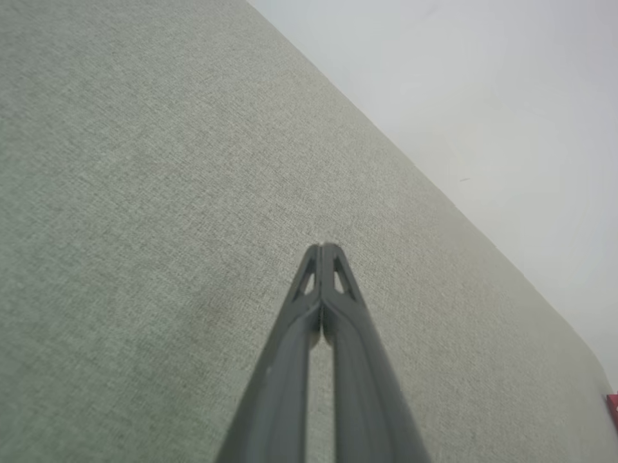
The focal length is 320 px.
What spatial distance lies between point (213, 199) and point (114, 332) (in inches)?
3.21

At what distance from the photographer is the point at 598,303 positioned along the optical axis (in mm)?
697

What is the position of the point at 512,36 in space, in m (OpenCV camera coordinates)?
(0.319, -0.306, 0.481)

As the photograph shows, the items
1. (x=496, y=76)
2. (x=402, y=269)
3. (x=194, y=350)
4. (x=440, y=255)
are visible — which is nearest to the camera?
(x=194, y=350)

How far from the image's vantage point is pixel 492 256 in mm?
452

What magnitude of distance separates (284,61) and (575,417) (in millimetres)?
517

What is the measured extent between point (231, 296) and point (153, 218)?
0.05 meters

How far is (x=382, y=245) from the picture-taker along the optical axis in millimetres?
252

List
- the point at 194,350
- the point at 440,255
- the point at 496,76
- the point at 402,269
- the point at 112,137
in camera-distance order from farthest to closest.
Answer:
the point at 496,76 → the point at 440,255 → the point at 402,269 → the point at 112,137 → the point at 194,350

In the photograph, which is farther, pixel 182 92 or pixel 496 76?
pixel 496 76

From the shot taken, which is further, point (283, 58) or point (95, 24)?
point (283, 58)

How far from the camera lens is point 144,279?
5.30 inches

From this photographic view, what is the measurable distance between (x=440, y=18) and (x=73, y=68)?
527 mm

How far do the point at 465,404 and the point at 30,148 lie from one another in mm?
295

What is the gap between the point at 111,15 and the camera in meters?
0.21

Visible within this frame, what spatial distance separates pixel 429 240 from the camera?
31.7 cm

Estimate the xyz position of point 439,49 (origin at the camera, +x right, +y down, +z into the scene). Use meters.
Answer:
(0.214, -0.300, 0.516)

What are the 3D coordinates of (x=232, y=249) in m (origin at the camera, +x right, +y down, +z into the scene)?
(-0.040, 0.009, 0.167)

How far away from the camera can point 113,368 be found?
11.5 cm

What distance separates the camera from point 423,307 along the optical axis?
0.25m

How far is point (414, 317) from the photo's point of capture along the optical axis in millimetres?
230

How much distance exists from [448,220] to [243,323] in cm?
32.7

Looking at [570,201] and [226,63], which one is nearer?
[226,63]
